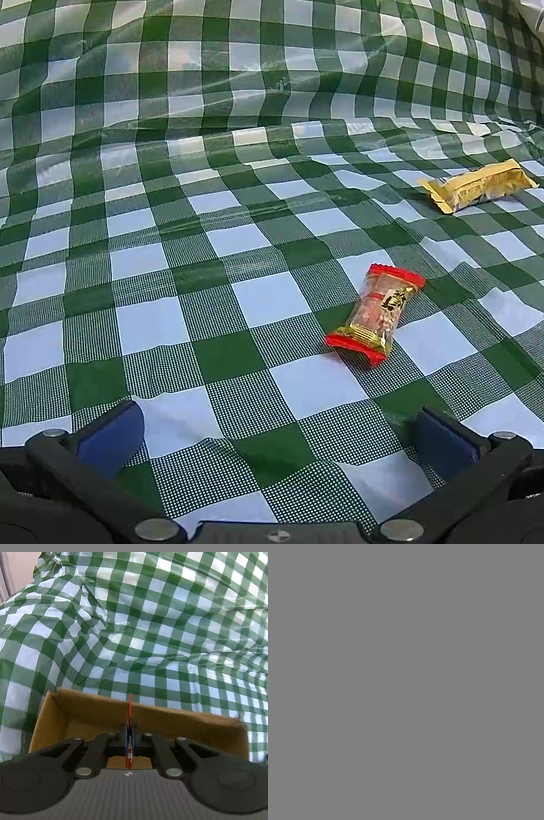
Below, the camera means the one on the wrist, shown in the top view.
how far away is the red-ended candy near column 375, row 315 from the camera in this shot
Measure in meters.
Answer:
0.18m
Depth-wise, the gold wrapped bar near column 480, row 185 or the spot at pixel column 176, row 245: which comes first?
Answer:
the spot at pixel column 176, row 245
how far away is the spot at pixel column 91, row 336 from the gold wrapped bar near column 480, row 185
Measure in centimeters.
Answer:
29cm
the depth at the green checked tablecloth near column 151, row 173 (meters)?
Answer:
0.34m
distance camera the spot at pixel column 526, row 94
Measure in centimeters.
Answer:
54cm
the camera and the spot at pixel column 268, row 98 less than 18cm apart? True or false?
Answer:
false
